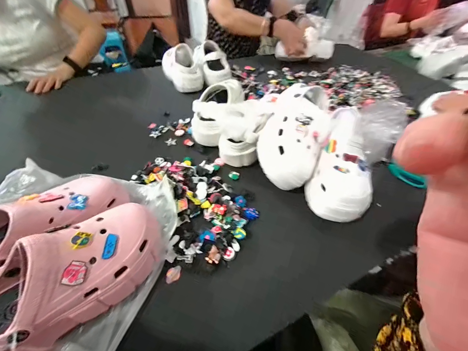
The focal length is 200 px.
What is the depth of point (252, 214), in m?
0.41
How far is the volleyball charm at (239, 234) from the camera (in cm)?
37.1
